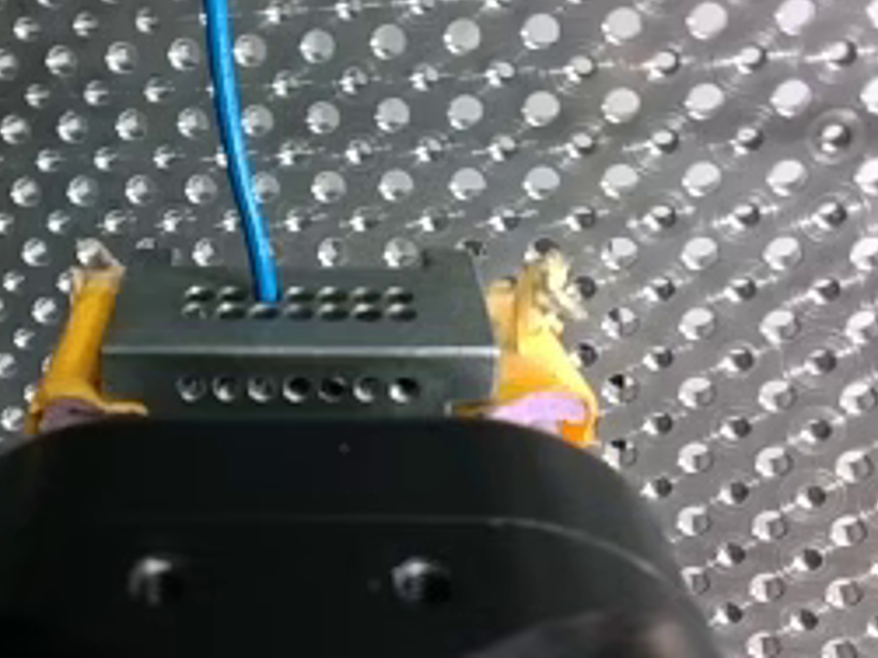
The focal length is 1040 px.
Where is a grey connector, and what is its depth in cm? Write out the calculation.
Location: (292, 320)
Edges: (106, 332), (491, 332)
Size in pixels = 491 − 106 = 385 px
True size ≈ 4.4 cm
Distance from the camera = focal length × true size ÷ size in pixels = 1040 × 4.4 ÷ 385 = 11.9 cm
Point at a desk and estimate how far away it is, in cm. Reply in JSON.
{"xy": [785, 82], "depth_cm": 25.8}
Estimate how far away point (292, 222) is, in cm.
30.9
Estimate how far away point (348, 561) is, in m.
0.073
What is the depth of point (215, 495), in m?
0.079
